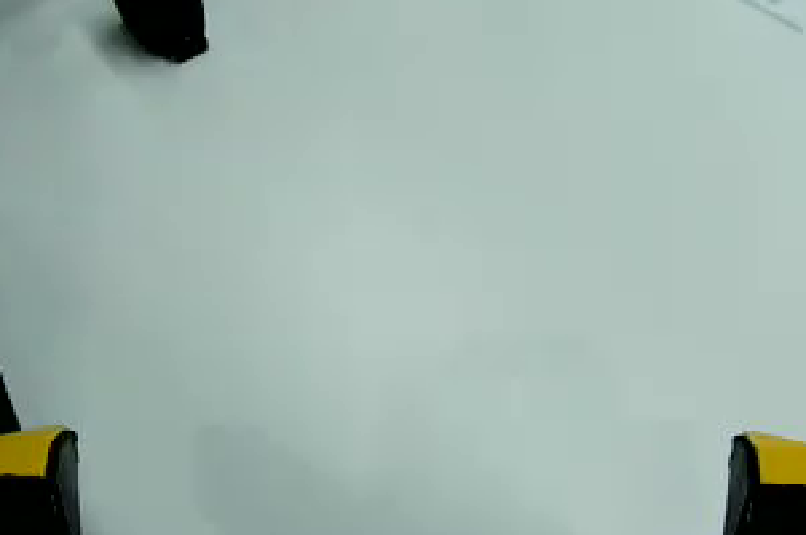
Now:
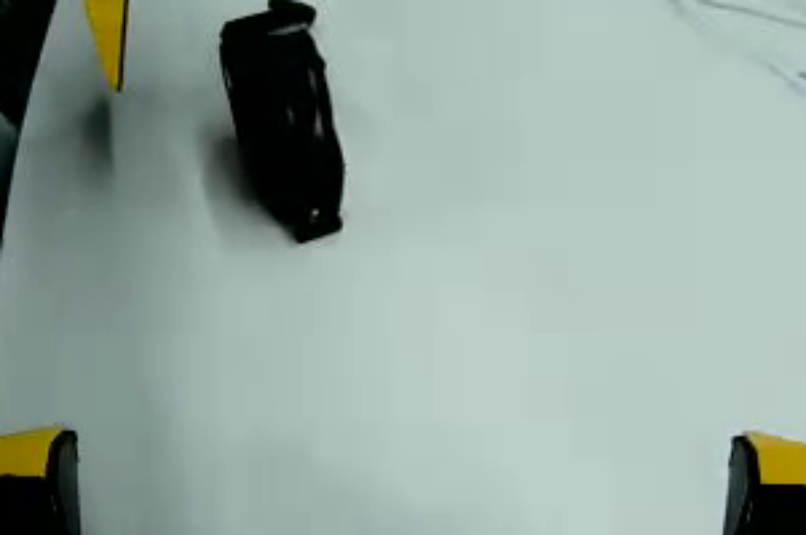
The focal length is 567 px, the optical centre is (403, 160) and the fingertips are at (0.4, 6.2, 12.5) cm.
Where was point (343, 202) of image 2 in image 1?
[206, 31]
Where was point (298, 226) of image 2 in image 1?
[175, 53]
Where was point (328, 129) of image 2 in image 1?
out of view
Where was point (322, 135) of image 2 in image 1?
out of view
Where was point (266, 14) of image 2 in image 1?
out of view
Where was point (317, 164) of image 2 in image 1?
[183, 9]
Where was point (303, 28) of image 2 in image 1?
out of view
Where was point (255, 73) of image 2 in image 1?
out of view
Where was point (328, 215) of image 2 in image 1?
[197, 39]
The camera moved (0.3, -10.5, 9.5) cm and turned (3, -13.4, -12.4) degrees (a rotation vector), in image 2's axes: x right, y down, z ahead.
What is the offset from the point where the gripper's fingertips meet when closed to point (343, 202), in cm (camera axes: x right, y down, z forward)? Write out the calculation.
In image 1: (206, 31)
Lens distortion: too large to triangulate
Depth ≈ 28.3 cm
Right of the camera = (x − centre x) × depth / focal length = (343 − 403) × 28.3 / 567 = -3.0 cm
Down from the camera = (y − centre y) × depth / focal length = (202 − 160) × 28.3 / 567 = 2.1 cm
Offset = (right, down, depth) − fingertips = (-3.0, 2.1, 28.3) − (0.4, 6.2, 12.5) = (-3.4, -4.1, 15.8) cm
Is that point where the fingertips would close? no
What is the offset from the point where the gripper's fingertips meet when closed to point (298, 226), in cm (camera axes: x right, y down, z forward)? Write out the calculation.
In image 1: (175, 53)
Lens distortion: too large to triangulate
Depth ≈ 26.5 cm
Right of the camera = (x − centre x) × depth / focal length = (298 − 403) × 26.5 / 567 = -4.9 cm
Down from the camera = (y − centre y) × depth / focal length = (226 − 160) × 26.5 / 567 = 3.1 cm
Offset = (right, down, depth) − fingertips = (-4.9, 3.1, 26.5) − (0.4, 6.2, 12.5) = (-5.3, -3.1, 14.0) cm
Is that point where the fingertips would close? no
